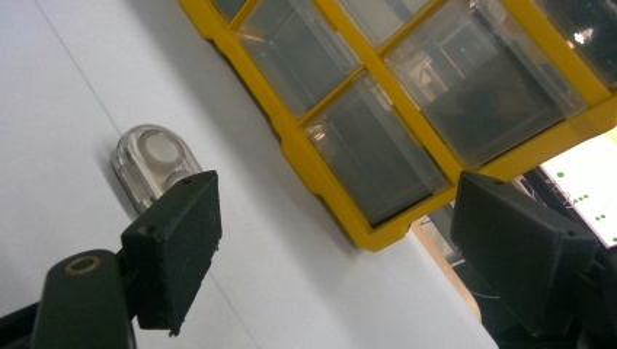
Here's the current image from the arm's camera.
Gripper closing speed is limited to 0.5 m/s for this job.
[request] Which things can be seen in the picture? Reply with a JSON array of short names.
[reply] ["gripper fingers", "small clear rounded object", "yellow organizer with clear compartments", "white surface", "bright panel with green dots"]
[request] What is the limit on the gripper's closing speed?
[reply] The gripper's closing speed is limited to 0.5 m/s.
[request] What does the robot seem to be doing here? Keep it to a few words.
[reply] Possibly reaching for a small clear object
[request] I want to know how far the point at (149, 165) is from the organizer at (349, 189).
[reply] 17.7 cm
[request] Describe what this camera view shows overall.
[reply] Two dark gripper fingers reach in over a white surface. A small, clear, rounded object lies near the left finger, and a yellow-framed unit with clear compartments fills the upper right. Part of a bright panel with green dots shows at the right edge.
